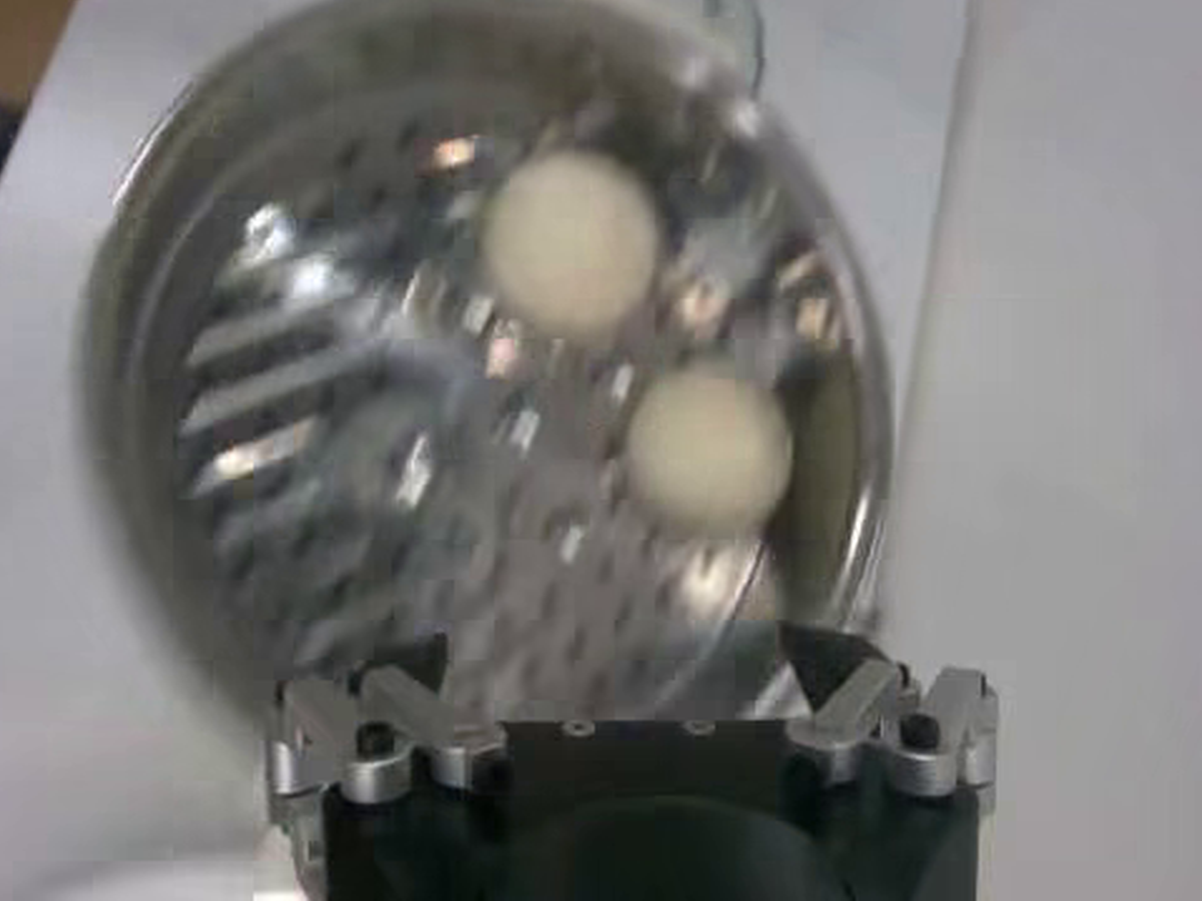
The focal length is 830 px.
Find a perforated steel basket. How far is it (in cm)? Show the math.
Position in the image: (360, 440)
Opposite edges: (88, 322), (885, 374)
Span in the image = √((885 - 88)² + (374 - 322)²) = 799 px
Physical span ≈ 29.2 cm
Depth = focal length · physical span / span in the image = 830 · 29.2 / 799 = 30.3 cm
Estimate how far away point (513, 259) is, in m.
0.341
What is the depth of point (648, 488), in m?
0.359
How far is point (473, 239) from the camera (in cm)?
35.8
